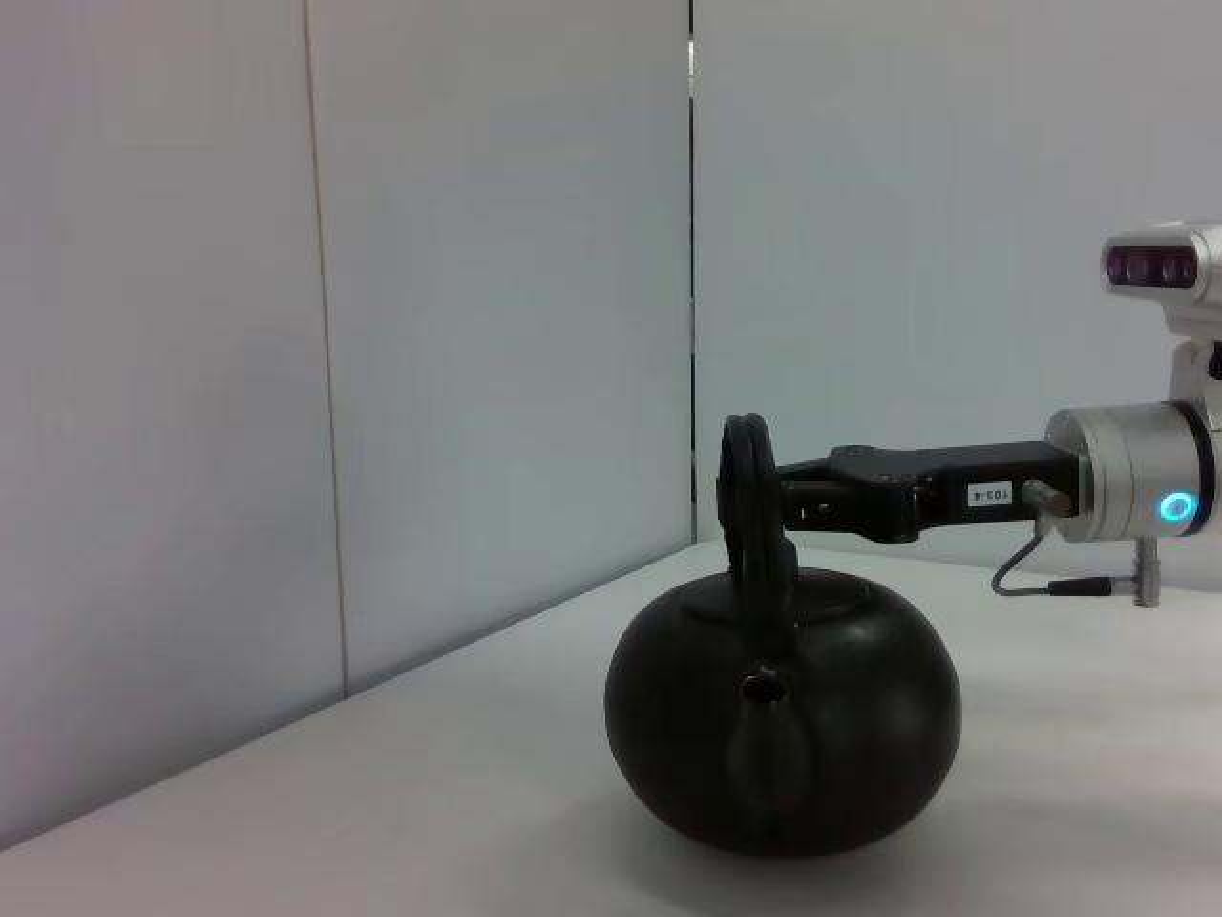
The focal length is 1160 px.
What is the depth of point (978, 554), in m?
0.882
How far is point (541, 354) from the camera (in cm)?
78.2
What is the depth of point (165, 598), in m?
0.548
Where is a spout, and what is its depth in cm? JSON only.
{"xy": [770, 746], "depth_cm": 38.8}
